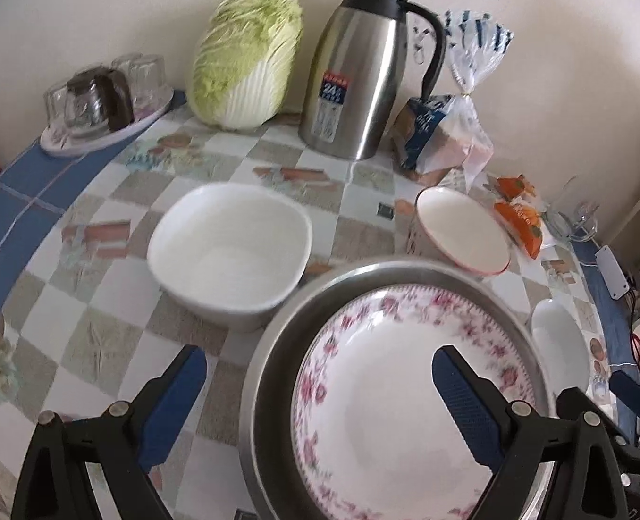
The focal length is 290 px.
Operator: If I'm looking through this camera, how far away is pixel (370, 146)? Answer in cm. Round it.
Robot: Pixel (370, 146) sits about 40 cm away.
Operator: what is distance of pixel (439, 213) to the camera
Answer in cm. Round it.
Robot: Around 30 cm.
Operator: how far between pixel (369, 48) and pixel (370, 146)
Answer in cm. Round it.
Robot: Somewhere around 15 cm.
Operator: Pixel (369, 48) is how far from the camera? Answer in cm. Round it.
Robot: That's 28 cm.
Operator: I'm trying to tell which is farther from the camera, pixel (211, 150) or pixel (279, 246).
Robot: Pixel (211, 150) is the farther one.
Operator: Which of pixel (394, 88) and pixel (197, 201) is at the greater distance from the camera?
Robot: Pixel (394, 88) is farther.
